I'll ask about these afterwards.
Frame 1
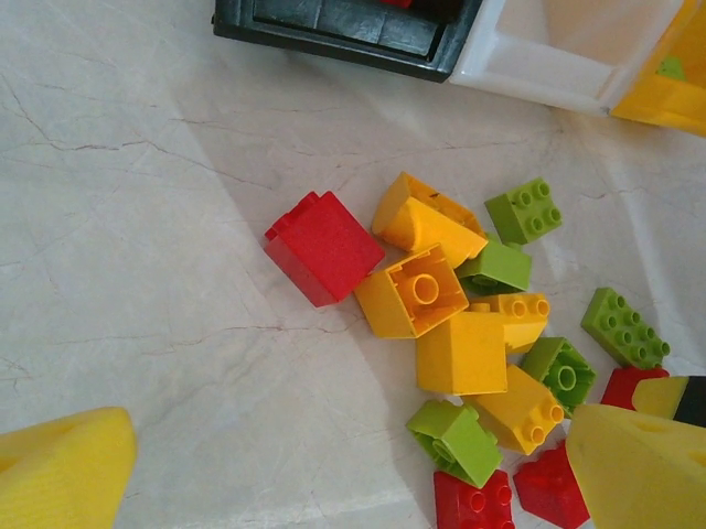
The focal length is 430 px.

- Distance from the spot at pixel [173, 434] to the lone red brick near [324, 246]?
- Roughly 9.9cm.
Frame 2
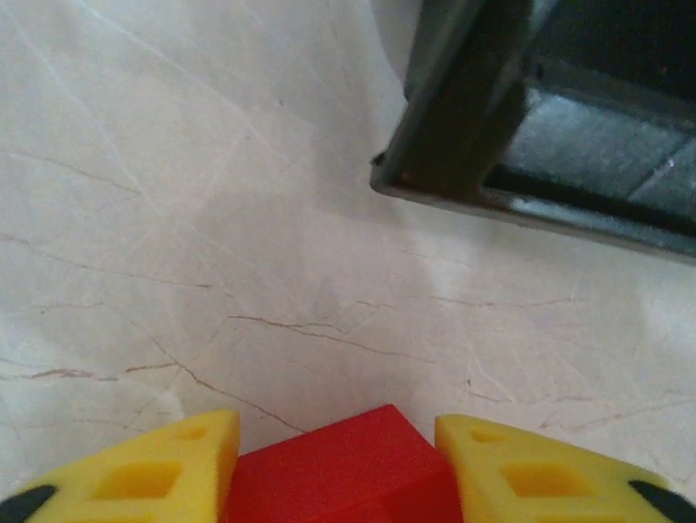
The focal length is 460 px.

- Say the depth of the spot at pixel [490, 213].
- I'd say 7.9cm.
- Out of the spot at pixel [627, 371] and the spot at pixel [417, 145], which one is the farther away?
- The spot at pixel [627, 371] is the farther one.
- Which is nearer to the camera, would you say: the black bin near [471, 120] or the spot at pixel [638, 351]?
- Closer: the black bin near [471, 120]
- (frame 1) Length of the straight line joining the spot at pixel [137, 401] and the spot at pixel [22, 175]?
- Around 10.2cm, point to point.
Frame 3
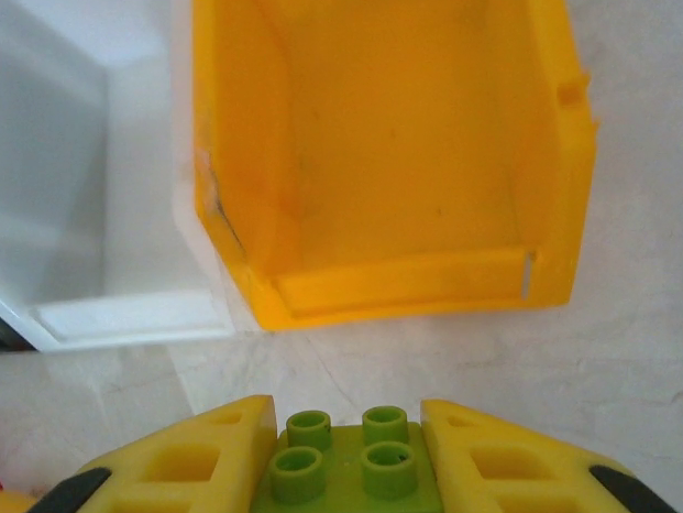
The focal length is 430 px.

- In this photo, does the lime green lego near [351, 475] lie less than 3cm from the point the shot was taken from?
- Nope
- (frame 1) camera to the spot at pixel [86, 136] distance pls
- Estimated at 18.3cm.
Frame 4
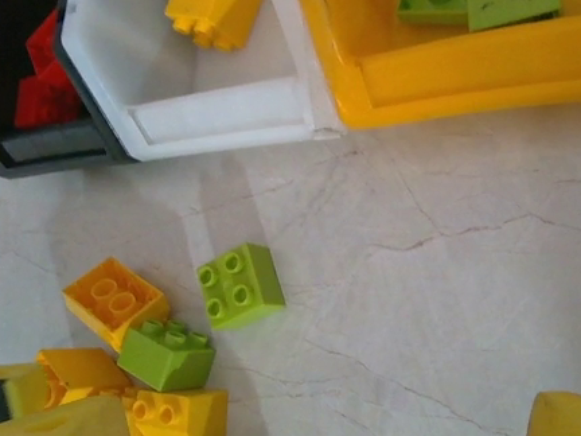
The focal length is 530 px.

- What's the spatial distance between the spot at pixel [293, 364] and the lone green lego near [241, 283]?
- Estimated: 4.4cm.
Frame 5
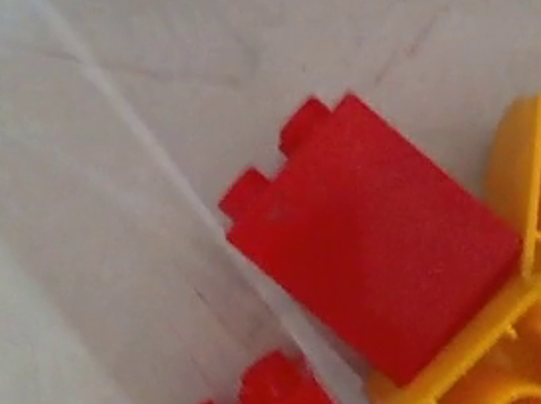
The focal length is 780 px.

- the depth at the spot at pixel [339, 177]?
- Maybe 12.5cm.
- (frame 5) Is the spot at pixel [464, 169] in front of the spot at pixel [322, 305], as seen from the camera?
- Nope
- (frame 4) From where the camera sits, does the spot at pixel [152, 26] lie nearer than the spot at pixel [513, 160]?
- Nope
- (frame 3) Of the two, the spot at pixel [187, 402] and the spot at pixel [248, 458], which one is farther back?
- My answer is the spot at pixel [187, 402].
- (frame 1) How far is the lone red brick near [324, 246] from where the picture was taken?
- It's 18.2cm away.
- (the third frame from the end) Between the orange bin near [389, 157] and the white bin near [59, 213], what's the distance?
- Around 17.1cm, point to point.
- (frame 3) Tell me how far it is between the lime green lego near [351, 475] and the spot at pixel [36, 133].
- 23.1cm
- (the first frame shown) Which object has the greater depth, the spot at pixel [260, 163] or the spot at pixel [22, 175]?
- It would be the spot at pixel [260, 163].
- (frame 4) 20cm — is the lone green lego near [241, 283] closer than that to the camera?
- Nope
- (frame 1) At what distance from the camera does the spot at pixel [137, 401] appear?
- That's 17.5cm.
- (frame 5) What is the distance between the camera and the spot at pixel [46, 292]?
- Roughly 15.5cm from the viewpoint.
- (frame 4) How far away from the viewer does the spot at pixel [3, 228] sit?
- Roughly 38.4cm from the viewpoint.
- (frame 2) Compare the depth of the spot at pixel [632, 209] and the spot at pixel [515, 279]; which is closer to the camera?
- Going with the spot at pixel [632, 209].
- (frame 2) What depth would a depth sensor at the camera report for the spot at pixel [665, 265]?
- Maybe 12.5cm.
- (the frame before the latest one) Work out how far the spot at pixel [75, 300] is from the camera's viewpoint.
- 27.9cm, roughly.
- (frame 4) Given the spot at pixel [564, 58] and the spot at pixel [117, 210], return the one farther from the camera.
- It's the spot at pixel [117, 210].
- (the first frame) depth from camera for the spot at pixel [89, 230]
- I'd estimate 17.7cm.
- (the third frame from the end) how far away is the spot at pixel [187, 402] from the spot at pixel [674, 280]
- I'd say 22.9cm.
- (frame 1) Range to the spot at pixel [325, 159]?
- About 22.4cm.
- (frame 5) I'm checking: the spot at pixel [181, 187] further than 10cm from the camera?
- Yep
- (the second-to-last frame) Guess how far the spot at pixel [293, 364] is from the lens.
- It's roughly 24.3cm from the lens.
